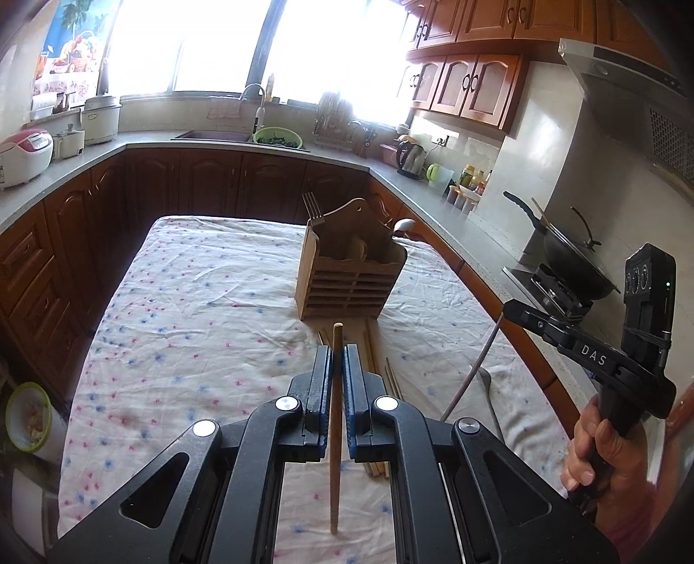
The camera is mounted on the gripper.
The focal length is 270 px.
How far away from the viewer does the surface at column 354, row 411 sit in mm? Digits only.

72

Depth to the surface at column 393, row 456, please. Answer in mm. Digits only.

62

Estimate depth: the surface at column 176, row 268. Answer in mm. Digits only.

431

Compare the surface at column 339, row 149 with the surface at column 140, row 380: which one is closer to the camera?

surface at column 140, row 380

What's the depth of the surface at column 366, row 80 in this frame in mm? Digits only.

1684

Camera-to-surface at column 495, row 424 range in mm? Digits only.

327

